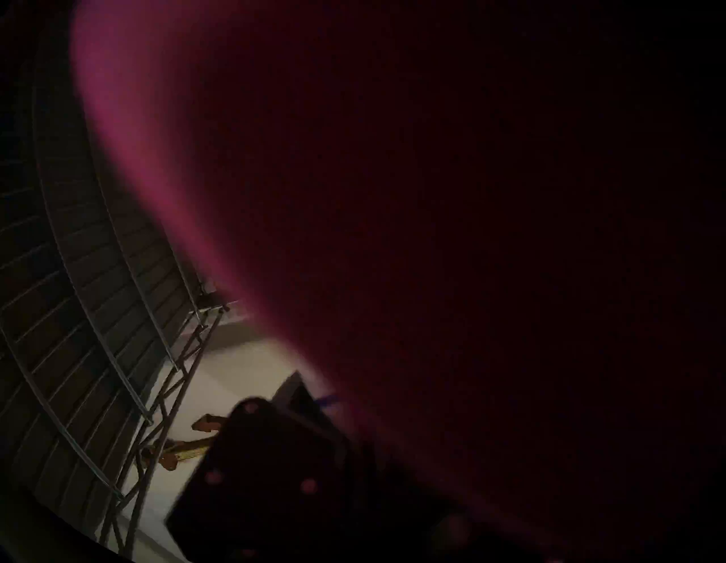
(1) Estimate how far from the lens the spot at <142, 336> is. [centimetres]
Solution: 23.2 centimeters.
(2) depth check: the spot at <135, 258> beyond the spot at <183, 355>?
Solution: No.
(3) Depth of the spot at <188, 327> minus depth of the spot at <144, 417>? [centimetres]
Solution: 12.4 centimeters.
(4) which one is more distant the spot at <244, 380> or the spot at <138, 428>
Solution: The spot at <244, 380>.
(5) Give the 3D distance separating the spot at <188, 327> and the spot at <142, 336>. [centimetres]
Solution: 9.4 centimeters.
